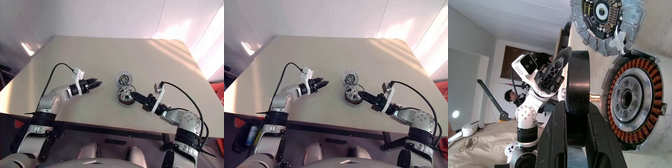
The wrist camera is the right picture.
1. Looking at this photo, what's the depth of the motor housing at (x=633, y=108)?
Measured from the camera, the motor housing at (x=633, y=108) is 12.7 centimetres away.
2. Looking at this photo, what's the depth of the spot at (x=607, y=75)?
Measured from the camera, the spot at (x=607, y=75) is 17.6 centimetres away.
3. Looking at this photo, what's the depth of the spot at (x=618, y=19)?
Measured from the camera, the spot at (x=618, y=19) is 13.0 centimetres away.
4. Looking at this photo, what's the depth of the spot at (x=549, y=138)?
Measured from the camera, the spot at (x=549, y=138) is 6.4 centimetres away.
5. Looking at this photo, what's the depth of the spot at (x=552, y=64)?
Measured from the camera, the spot at (x=552, y=64) is 25.1 centimetres away.
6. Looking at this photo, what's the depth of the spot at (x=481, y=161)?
Measured from the camera, the spot at (x=481, y=161) is 71.7 centimetres away.
